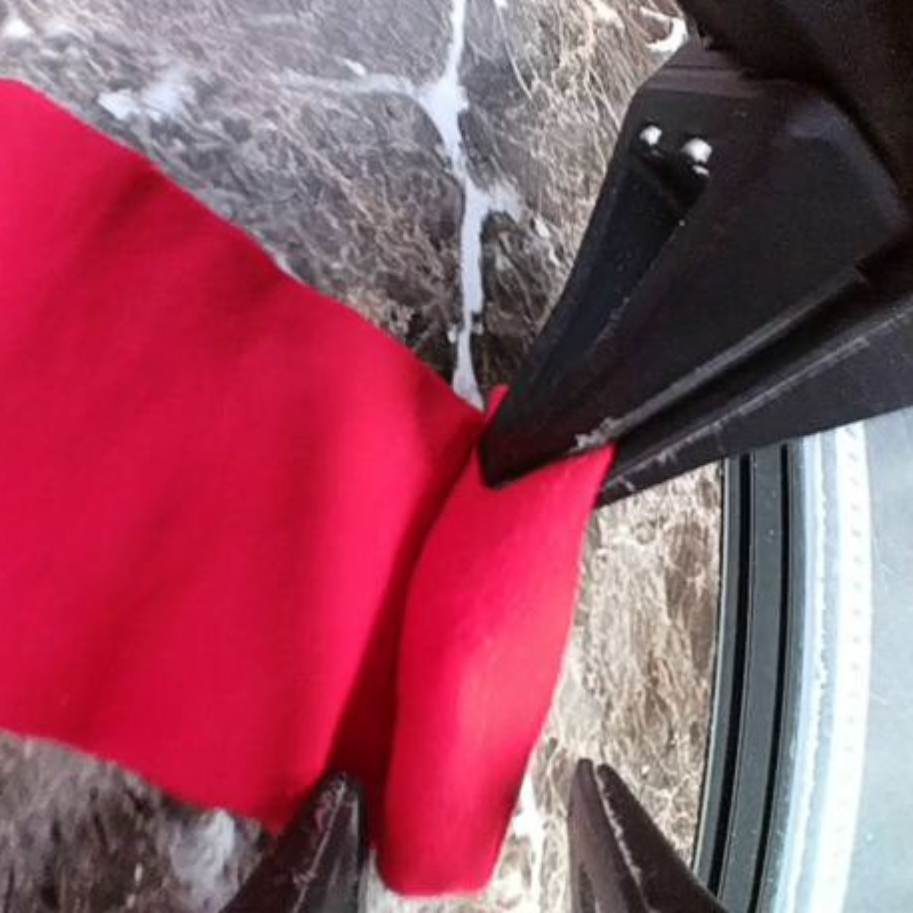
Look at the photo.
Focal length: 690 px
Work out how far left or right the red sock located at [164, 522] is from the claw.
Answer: left 42 mm
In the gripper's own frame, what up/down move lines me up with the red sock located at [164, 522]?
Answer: up 37 mm
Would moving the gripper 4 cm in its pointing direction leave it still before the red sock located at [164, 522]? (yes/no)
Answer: no
